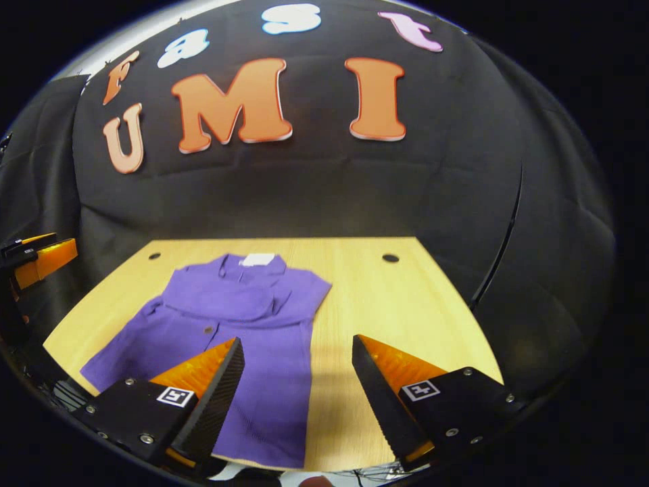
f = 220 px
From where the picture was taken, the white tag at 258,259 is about 24.5 inches away.
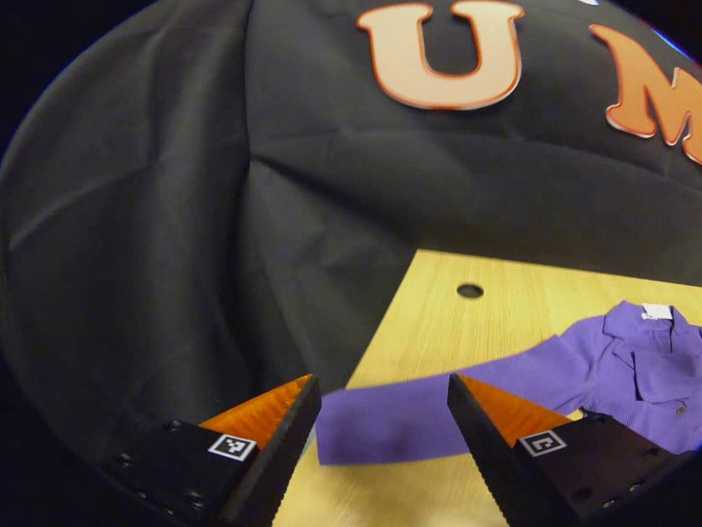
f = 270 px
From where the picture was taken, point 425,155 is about 19.7 inches away.
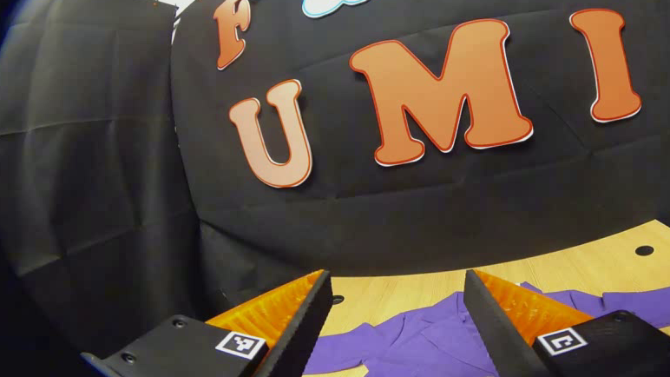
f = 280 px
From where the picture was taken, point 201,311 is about 38.8 inches away.
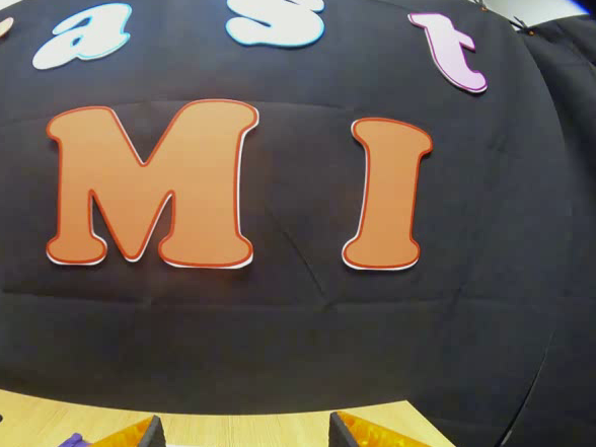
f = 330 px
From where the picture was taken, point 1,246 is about 15.8 inches away.
